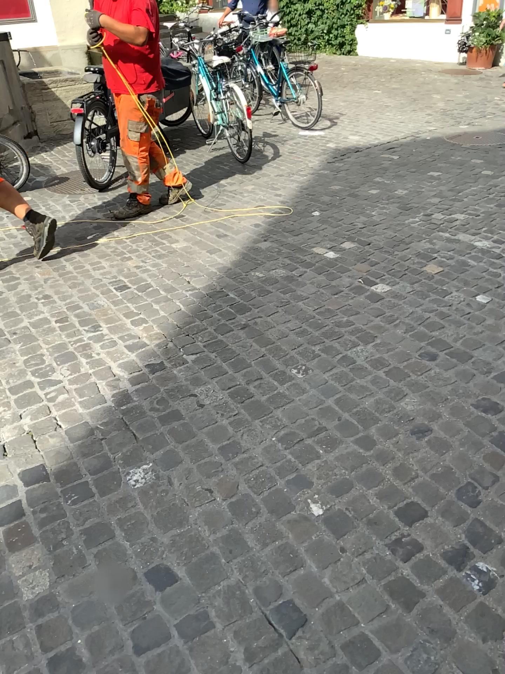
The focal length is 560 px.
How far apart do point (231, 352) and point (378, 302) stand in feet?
2.88

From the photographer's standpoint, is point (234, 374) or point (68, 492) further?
point (234, 374)

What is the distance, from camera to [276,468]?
1.97 m

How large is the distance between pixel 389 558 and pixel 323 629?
30cm

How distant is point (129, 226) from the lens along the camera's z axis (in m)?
4.13

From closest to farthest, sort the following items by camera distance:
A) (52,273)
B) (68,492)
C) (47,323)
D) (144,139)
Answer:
(68,492)
(47,323)
(52,273)
(144,139)

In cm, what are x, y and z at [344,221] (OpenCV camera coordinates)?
(67, -77, 399)

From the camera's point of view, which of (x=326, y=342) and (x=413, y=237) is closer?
(x=326, y=342)

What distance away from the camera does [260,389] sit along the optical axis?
7.71ft

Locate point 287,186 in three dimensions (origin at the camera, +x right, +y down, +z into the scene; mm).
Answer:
(300, -1208, 4734)

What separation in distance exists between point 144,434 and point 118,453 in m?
0.13

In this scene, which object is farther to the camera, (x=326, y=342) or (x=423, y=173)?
(x=423, y=173)

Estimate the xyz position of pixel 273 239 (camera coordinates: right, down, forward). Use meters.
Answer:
(0.15, -0.60, 3.74)

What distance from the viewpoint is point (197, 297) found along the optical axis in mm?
3070

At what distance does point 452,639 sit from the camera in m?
1.45

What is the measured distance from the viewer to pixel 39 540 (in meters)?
1.74

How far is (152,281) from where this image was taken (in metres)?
3.28

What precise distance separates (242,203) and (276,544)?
3208mm

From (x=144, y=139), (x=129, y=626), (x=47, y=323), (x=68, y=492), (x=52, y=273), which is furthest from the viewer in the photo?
(x=144, y=139)

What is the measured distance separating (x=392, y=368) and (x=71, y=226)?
7.72 feet

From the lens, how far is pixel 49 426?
86.2 inches

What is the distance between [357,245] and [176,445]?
2.05 meters

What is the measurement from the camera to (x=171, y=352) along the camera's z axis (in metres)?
2.60
